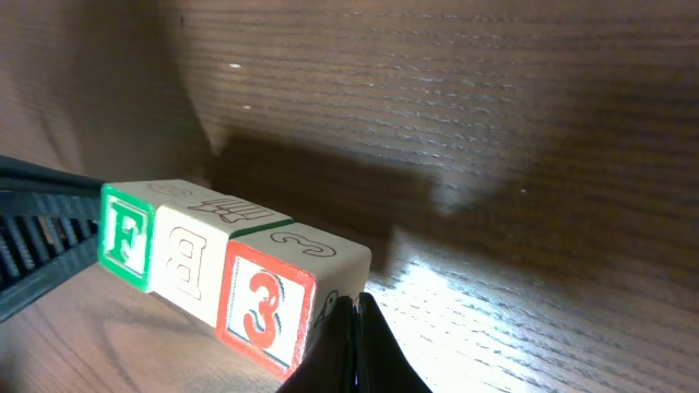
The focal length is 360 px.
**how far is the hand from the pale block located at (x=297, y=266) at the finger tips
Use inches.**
0.9 in

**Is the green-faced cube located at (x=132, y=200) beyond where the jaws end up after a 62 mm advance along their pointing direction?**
no

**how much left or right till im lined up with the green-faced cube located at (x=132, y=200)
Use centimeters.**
6.9 cm left

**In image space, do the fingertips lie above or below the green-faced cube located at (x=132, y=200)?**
below

